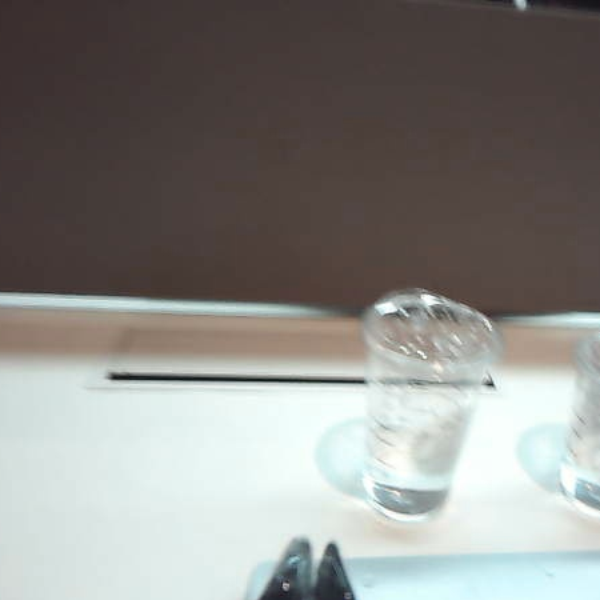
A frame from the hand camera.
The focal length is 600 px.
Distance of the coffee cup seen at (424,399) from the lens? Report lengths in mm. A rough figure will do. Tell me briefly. Maybe 385 mm.
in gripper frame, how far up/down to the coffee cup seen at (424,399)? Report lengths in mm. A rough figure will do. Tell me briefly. Move the gripper 150 mm down.
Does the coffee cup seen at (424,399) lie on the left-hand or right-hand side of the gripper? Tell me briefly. My answer: right.
